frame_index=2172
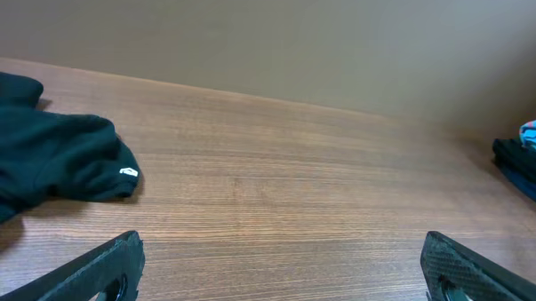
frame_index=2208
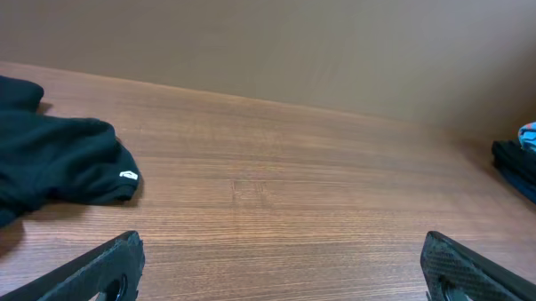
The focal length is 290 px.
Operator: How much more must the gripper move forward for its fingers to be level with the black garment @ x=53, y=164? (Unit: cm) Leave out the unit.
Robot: 16.6
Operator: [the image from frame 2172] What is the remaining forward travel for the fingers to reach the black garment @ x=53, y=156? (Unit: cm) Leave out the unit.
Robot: 17.5
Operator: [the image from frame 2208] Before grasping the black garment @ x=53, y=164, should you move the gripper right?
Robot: nope
